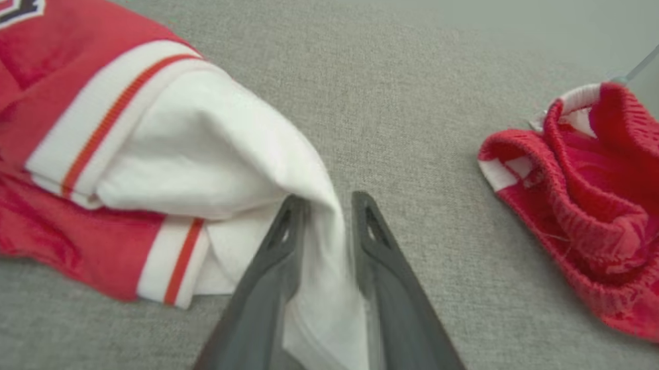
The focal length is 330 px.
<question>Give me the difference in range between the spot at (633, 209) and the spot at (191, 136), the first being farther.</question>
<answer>4.0 cm</answer>
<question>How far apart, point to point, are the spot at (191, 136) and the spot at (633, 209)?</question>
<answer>16.1 cm</answer>
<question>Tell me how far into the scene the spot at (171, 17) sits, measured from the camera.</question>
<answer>18.8 cm</answer>
